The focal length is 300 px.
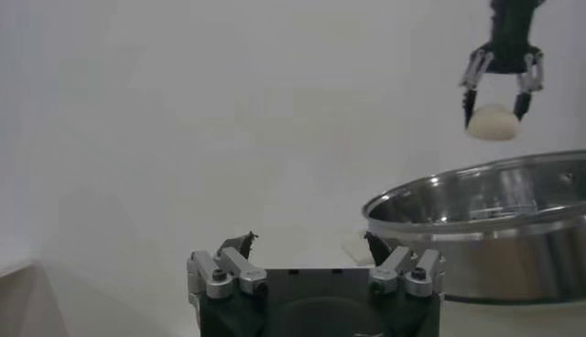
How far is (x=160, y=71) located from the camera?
62.6 cm

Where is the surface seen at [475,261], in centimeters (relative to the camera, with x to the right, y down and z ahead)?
(15.4, 7.8, 25.4)

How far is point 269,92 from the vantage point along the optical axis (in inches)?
25.50

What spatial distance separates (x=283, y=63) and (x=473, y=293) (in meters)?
0.541

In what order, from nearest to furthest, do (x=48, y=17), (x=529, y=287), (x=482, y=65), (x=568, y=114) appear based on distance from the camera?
(x=529, y=287) < (x=482, y=65) < (x=48, y=17) < (x=568, y=114)

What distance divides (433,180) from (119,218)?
62.9cm

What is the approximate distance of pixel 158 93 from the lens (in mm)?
630

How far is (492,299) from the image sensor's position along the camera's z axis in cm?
25.3

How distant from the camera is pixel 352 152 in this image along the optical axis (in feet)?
2.209

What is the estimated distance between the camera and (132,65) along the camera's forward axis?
24.44 inches

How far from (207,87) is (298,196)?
0.305m

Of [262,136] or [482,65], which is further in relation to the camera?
[262,136]

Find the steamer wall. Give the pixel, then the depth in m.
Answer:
(494, 229), 0.245 m

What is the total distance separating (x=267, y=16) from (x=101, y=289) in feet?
2.281

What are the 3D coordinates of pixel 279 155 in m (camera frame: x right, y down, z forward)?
(-0.032, -0.032, 0.661)

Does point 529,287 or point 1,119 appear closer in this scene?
point 529,287

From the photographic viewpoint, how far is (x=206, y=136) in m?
0.645

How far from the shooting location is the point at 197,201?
0.656 metres
